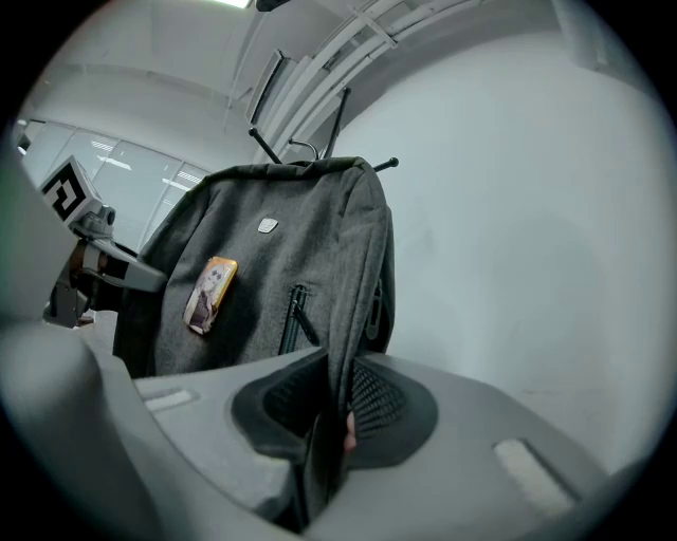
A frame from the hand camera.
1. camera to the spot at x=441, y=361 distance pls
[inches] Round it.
Depth: 10 inches.
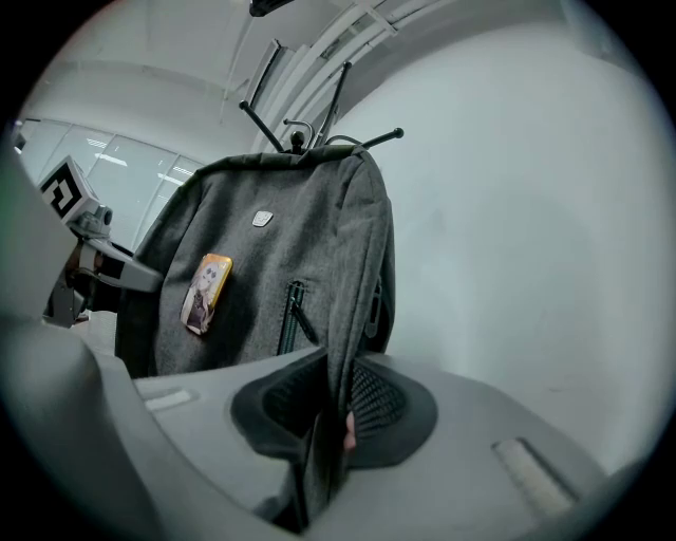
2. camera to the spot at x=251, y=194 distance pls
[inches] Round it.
Depth: 7 inches.
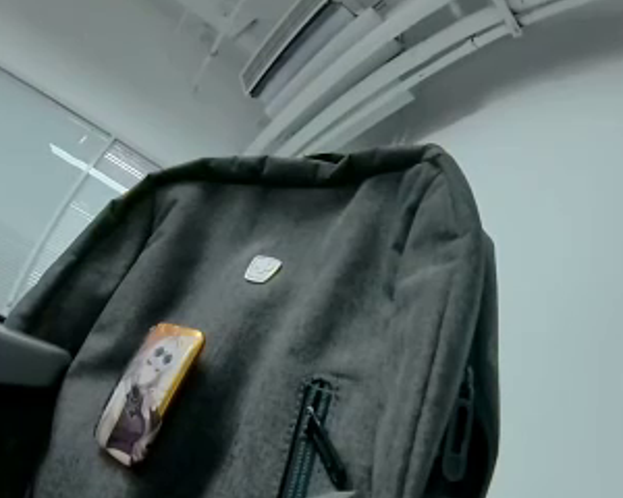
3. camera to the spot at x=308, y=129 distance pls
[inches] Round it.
Depth: 84 inches.
